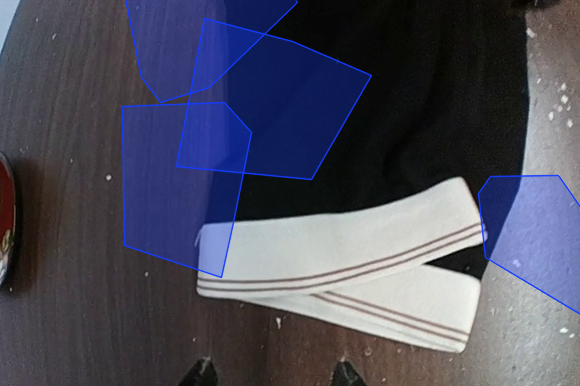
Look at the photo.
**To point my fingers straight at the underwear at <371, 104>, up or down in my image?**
Up.

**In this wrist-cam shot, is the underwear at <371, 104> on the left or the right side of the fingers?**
Right.

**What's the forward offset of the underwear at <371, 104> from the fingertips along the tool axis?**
Roughly 114 mm.

